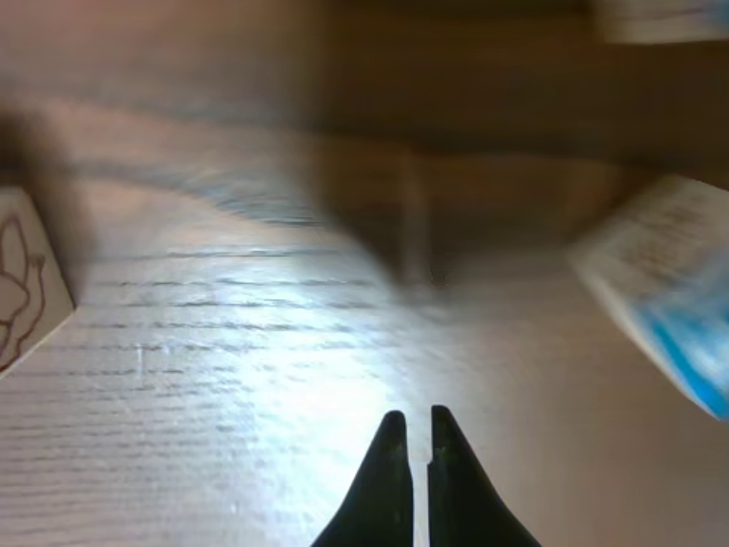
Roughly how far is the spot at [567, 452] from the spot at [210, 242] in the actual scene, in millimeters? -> 109
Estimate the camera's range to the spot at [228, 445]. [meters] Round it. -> 0.13
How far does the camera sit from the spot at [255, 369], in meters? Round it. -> 0.12
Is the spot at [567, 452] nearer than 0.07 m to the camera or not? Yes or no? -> no
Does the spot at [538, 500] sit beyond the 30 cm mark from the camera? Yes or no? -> no
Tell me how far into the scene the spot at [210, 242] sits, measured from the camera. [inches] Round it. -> 4
